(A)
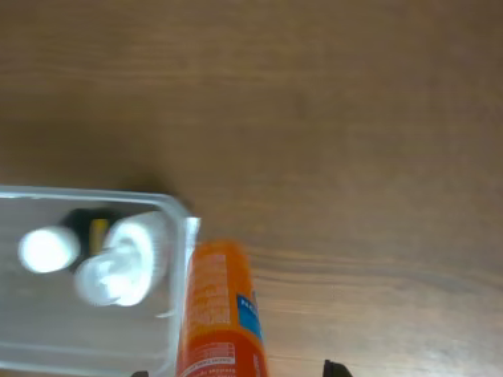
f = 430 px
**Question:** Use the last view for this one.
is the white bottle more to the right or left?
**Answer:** left

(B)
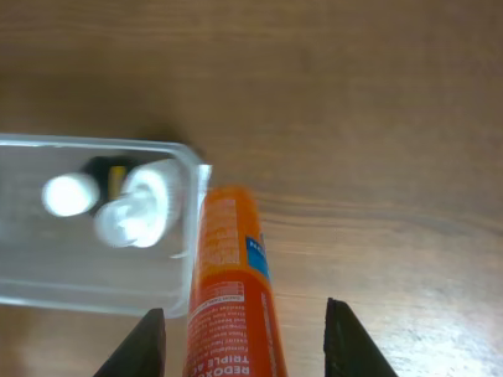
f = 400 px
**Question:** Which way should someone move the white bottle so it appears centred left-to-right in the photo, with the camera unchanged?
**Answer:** right

